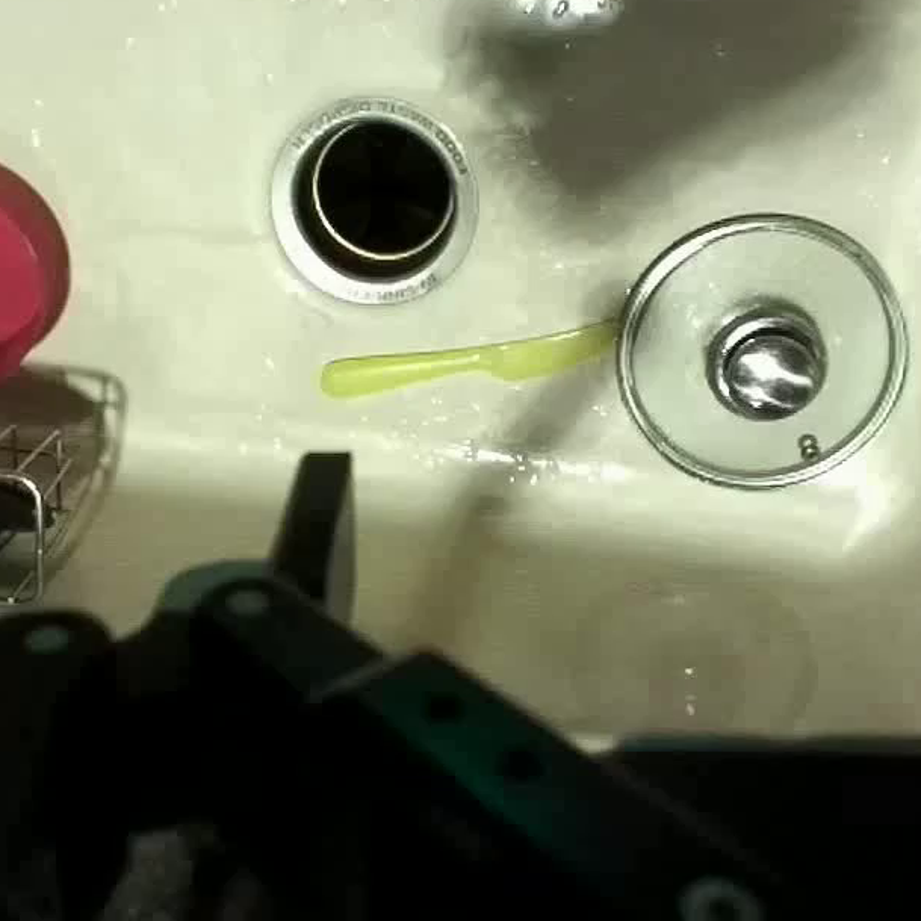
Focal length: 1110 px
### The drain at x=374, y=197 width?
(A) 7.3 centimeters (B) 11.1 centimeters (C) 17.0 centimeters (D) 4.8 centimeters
B

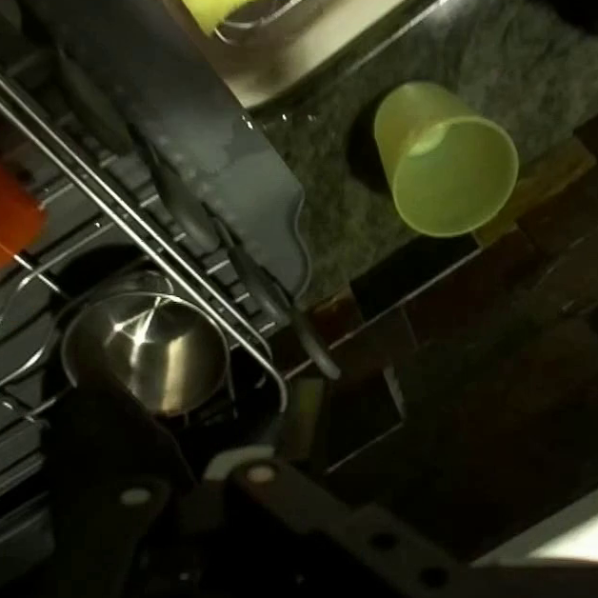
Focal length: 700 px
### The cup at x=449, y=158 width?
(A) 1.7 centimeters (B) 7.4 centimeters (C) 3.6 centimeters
B

